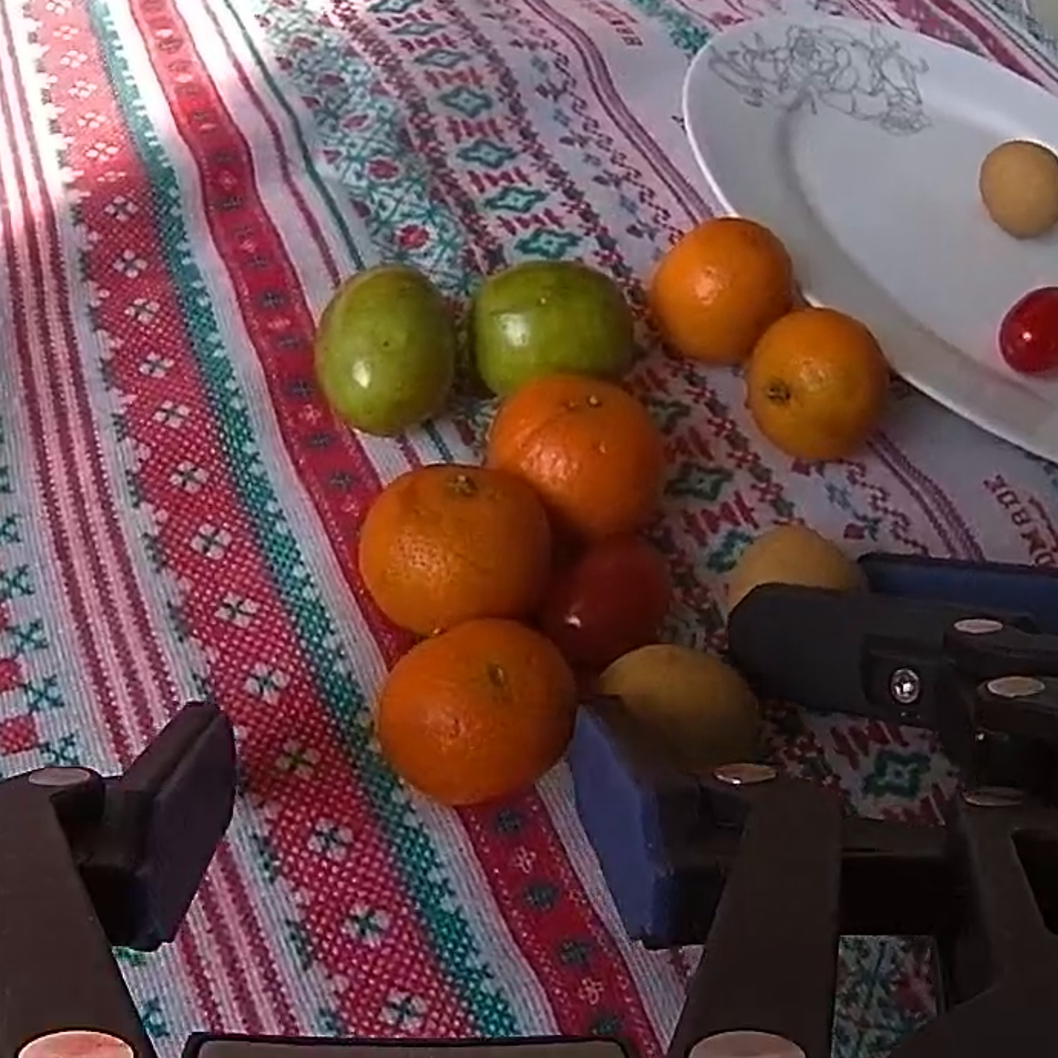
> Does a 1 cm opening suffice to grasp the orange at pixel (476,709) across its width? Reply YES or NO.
NO
